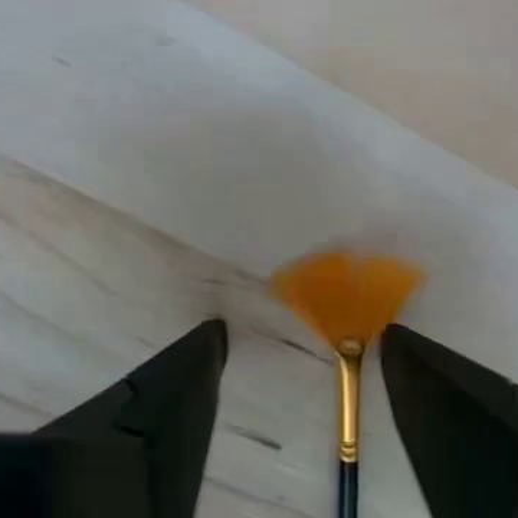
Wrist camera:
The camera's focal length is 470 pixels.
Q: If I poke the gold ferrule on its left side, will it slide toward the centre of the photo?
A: No.
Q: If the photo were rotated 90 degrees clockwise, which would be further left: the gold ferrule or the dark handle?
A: The dark handle.
